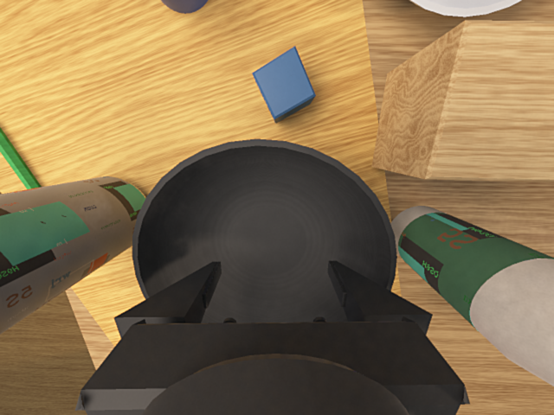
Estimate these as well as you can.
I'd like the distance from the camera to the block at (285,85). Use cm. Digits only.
9.9
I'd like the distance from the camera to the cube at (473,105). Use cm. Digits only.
7.3
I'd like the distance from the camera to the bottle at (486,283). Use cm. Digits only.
7.9
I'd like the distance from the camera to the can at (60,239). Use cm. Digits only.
8.5
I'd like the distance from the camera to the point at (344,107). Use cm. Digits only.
12.3
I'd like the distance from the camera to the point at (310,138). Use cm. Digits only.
13.0
